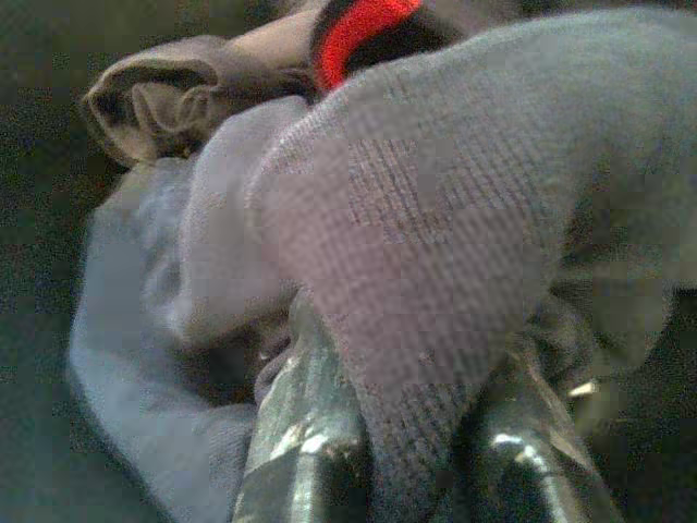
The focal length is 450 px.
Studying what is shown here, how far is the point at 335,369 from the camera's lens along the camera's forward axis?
6.0 cm

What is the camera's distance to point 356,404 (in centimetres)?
5.8

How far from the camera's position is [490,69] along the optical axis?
0.066 meters

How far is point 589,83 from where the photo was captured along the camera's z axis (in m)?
0.064

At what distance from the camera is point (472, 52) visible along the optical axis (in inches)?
2.58

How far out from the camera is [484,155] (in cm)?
6.0

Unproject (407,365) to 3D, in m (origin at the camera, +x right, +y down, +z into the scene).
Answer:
(0.007, 0.013, 0.056)

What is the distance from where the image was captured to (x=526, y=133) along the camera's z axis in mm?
60

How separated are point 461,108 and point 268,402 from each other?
5.0cm

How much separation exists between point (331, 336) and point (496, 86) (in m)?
0.043

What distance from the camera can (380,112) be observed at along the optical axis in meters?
0.061

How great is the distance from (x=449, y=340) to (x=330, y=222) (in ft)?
0.073

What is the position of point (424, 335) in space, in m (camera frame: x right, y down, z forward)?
(0.009, 0.009, 0.056)

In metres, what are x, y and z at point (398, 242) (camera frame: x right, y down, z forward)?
(0.006, -0.002, 0.058)

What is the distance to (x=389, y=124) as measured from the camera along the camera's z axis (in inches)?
2.39

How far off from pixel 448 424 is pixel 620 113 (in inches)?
2.02

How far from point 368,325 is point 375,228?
13 millimetres
